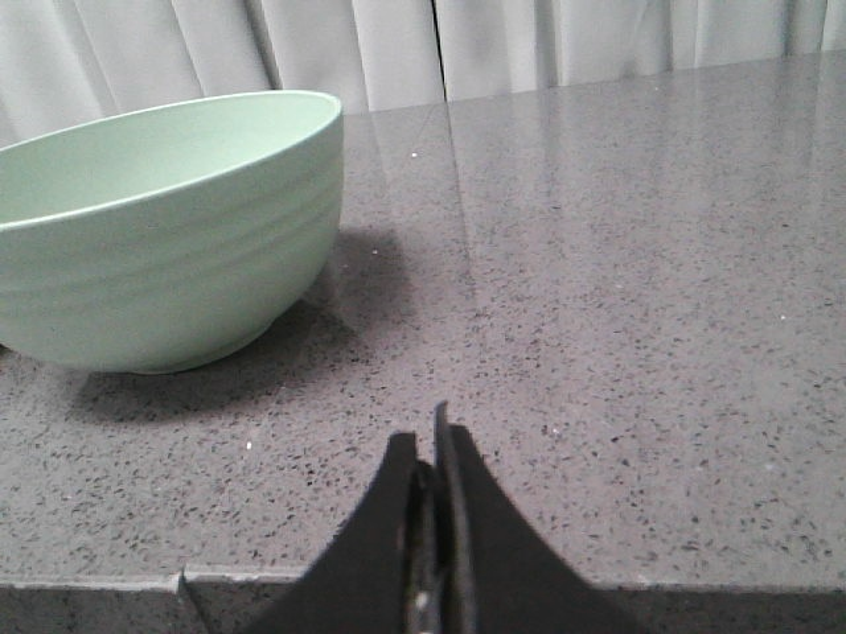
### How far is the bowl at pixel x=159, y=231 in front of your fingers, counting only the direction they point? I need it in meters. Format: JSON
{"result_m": 0.120}

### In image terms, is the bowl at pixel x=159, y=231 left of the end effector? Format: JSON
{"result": true}

